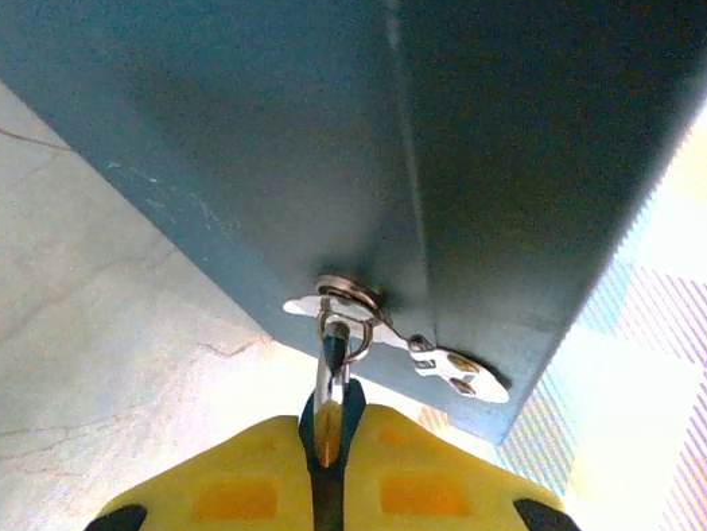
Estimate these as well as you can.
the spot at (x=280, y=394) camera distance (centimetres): 19.0
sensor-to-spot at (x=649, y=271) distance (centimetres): 61.1
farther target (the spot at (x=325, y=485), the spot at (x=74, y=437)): spot at (x=74, y=437)
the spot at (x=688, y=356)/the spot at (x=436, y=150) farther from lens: spot at (x=688, y=356)
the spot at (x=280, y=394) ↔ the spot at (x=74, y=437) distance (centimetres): 9.5
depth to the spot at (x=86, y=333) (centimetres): 9.4
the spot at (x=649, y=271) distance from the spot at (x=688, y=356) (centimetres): 9.7
